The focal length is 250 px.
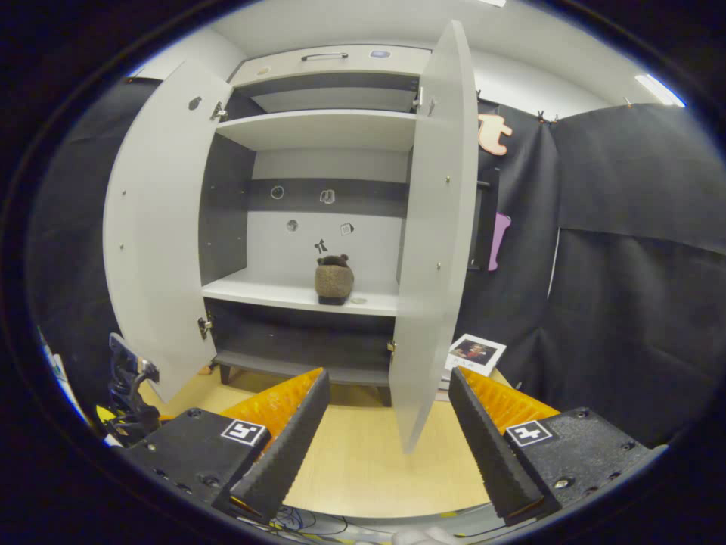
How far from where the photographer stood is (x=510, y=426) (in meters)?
0.067

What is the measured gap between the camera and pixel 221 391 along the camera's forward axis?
52.0 cm

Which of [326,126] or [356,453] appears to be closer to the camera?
[356,453]

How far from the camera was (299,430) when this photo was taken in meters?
0.084

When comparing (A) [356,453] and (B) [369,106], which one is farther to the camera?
(B) [369,106]

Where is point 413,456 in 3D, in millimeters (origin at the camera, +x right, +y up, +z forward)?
(94, -447, 366)

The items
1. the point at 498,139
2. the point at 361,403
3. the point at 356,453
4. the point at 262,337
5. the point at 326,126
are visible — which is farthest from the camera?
the point at 498,139

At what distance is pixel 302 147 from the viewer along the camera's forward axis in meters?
0.647

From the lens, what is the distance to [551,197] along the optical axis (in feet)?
2.800

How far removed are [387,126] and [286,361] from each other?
0.677m

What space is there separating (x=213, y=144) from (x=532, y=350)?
167.7 cm

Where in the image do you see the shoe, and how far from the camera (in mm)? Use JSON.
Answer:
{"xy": [334, 279], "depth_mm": 477}

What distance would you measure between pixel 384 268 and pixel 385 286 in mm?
108

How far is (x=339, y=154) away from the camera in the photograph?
677 mm

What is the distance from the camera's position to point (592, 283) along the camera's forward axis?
2.179 ft

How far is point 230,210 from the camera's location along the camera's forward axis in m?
0.599

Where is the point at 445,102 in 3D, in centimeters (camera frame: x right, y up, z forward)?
(9.3, 23.9, 21.2)

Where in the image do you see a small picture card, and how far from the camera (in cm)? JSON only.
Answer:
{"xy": [476, 353], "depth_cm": 68.6}

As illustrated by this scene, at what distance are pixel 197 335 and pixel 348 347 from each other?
0.411m
